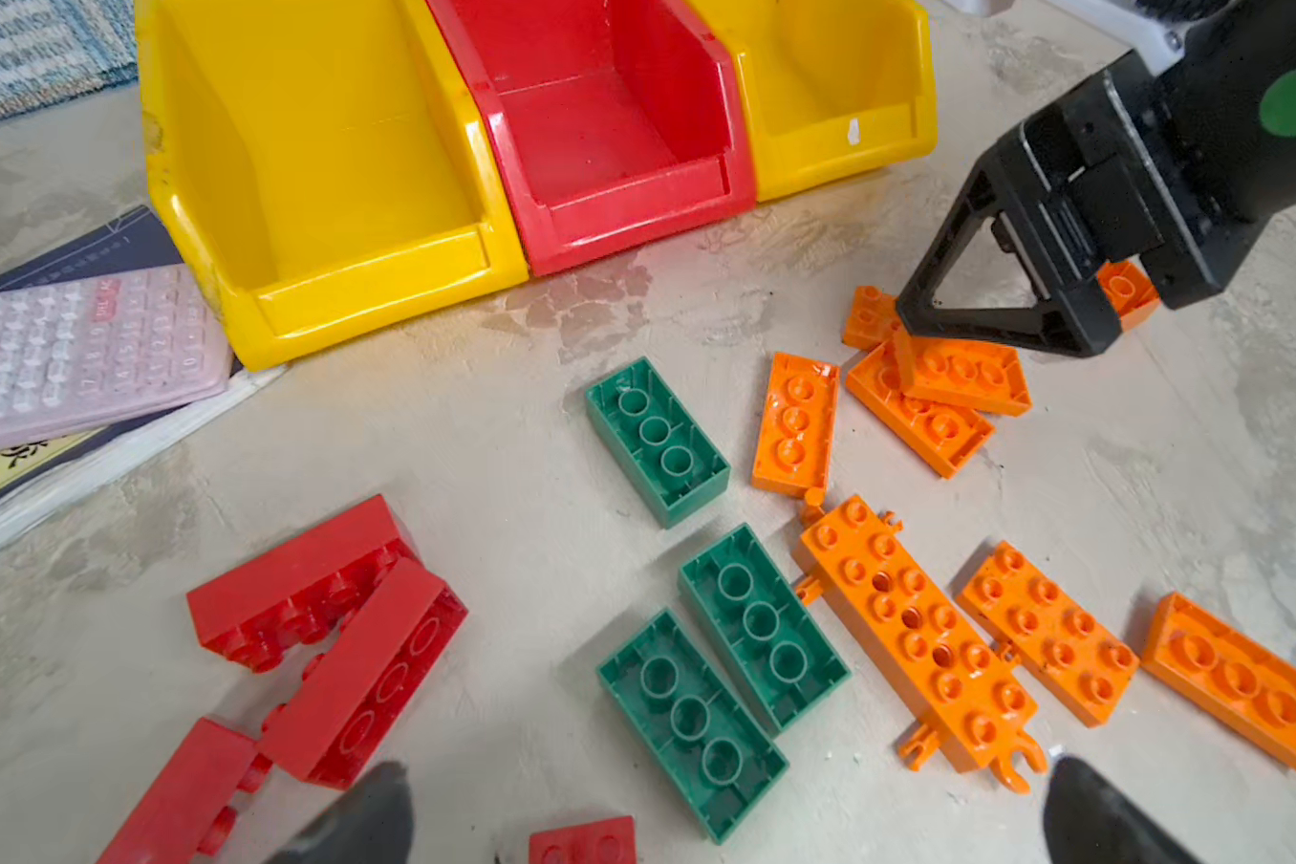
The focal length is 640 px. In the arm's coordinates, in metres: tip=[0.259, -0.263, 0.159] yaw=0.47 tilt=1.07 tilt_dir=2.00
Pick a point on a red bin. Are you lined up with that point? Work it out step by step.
Red bin: pixel (600, 92)
Spot straight below the gripper: (689, 846)
Error right in the picture ≈ -0.066 m
Error up in the picture ≈ 0.385 m
Picture right, in the arm's axes = (cos(yaw), sin(yaw)) = (cos(0.47), sin(0.47)) = (0.892, 0.453)
Picture up, in the arm's axes = (-sin(yaw), cos(yaw)) = (-0.453, 0.892)
Move = error right × picture right + error up × picture up = -0.066 × (0.892, 0.453) + 0.385 × (-0.453, 0.892) = (-0.233, 0.314) m
New position = tip + move = (0.259, -0.263) + (-0.233, 0.314) = (0.026, 0.051) m
Distance to move = √((-0.233)² + 0.314²) = 0.391 m
Lined up (within 0.02 m)? 0.391 ≥ 0.02, so no
